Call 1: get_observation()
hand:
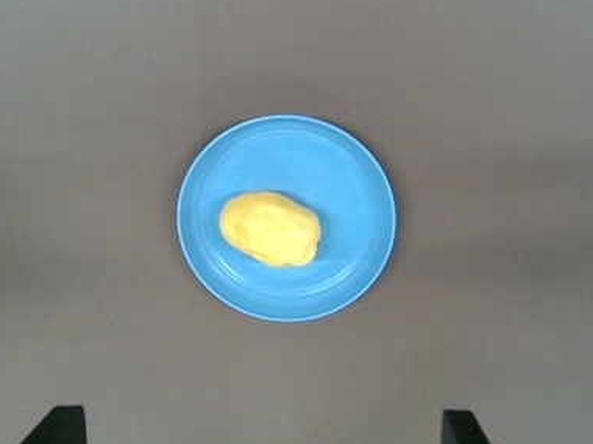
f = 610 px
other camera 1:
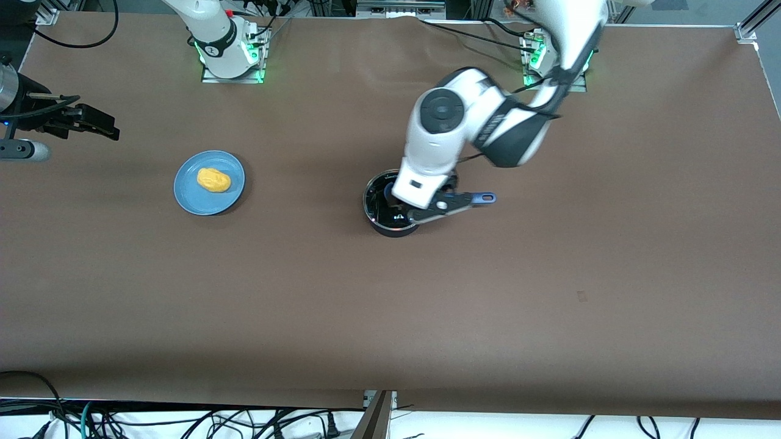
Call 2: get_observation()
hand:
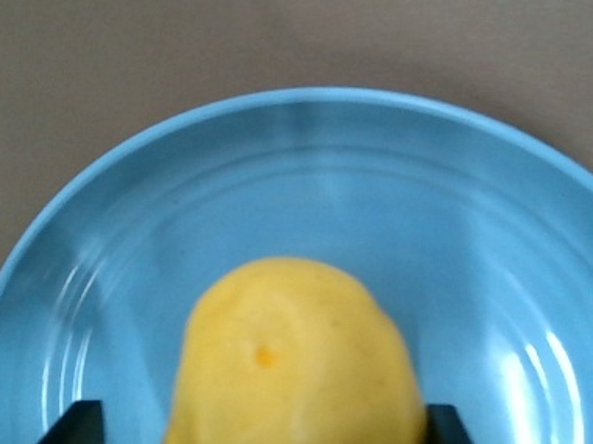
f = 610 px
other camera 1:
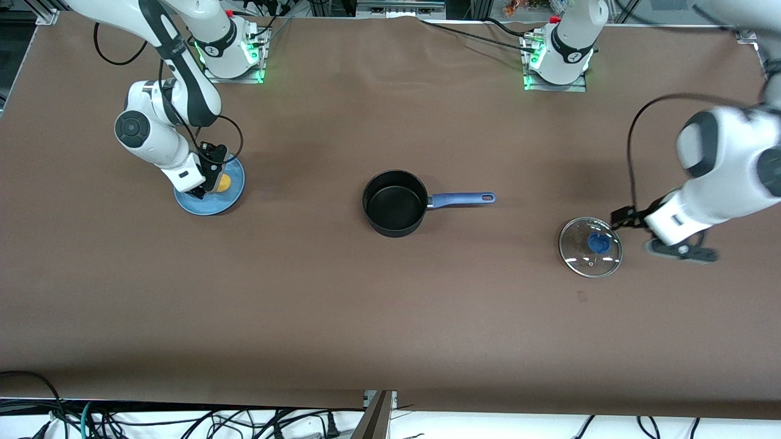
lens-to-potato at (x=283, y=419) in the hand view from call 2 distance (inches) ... 4.9
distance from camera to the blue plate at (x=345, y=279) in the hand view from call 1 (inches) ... 22.5
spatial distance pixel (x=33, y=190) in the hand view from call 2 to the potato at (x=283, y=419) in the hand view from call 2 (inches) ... 3.9
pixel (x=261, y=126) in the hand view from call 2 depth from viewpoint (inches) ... 5.5
